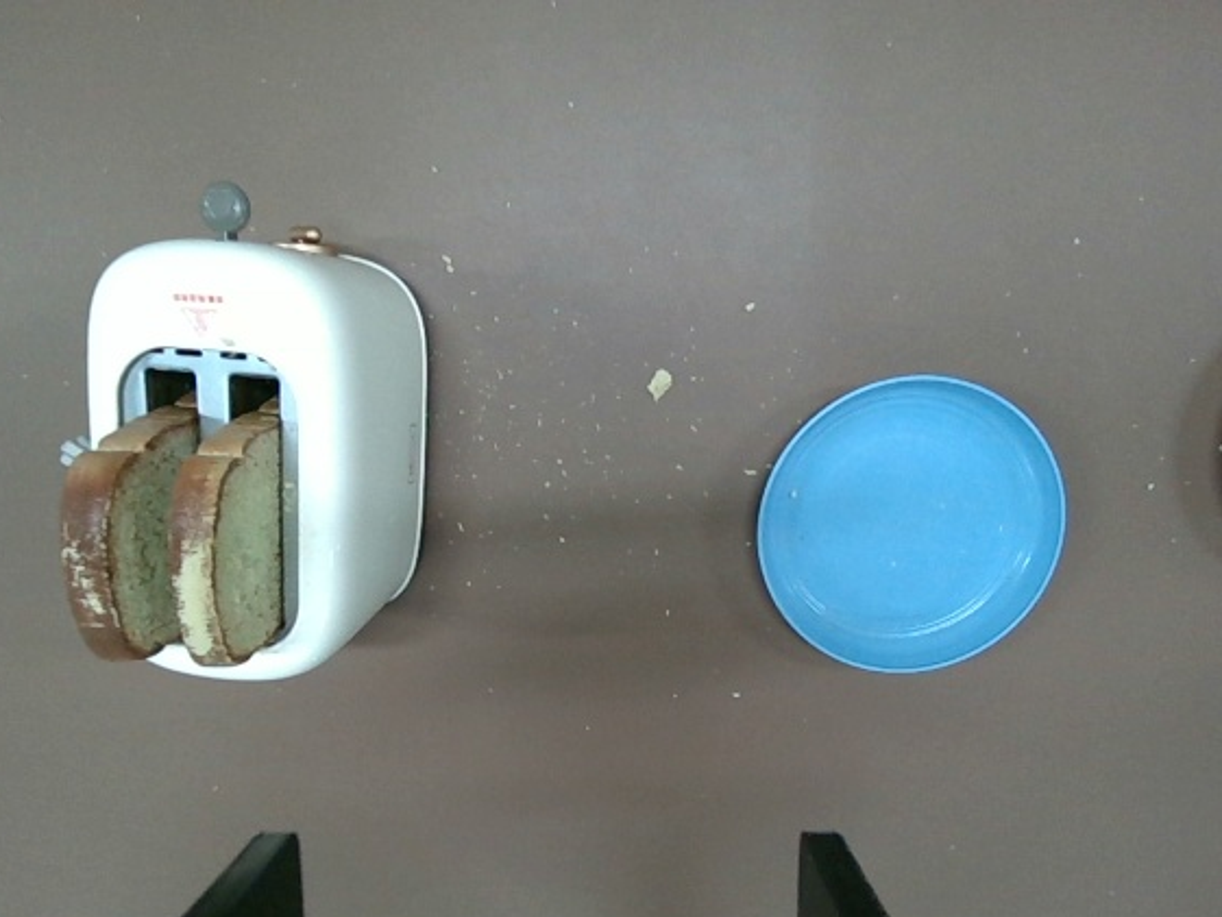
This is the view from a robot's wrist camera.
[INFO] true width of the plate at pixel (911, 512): 0.197 metres
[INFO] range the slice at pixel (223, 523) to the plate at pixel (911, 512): 0.421 metres
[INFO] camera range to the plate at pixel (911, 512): 0.563 metres
